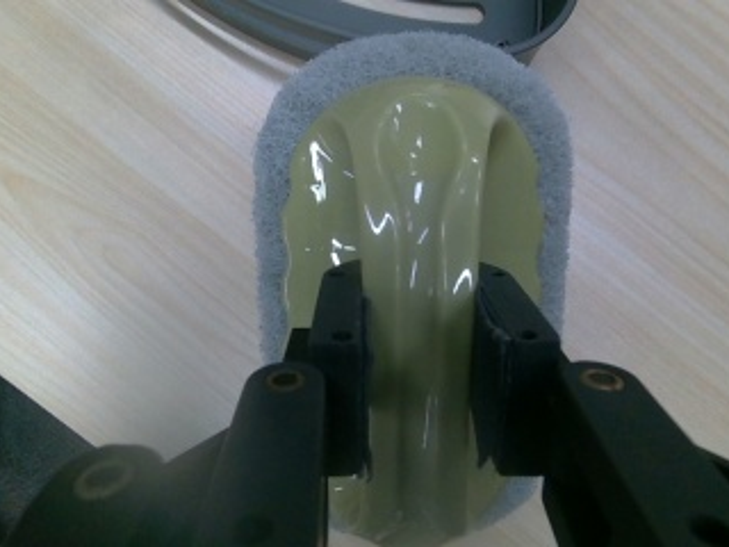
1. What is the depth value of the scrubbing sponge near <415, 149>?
Approximately 3.6 inches
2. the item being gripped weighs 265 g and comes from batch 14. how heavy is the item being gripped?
265 g
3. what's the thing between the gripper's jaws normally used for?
it's used for scrubbing surfaces clean.
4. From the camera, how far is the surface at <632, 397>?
Approximately 2.6 inches
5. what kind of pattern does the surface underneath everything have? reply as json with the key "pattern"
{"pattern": "wood grain"}
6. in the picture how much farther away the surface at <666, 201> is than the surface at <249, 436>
Approximately 5.7 inches
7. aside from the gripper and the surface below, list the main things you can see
green-handled scrubbing sponge, dark grey plastic item
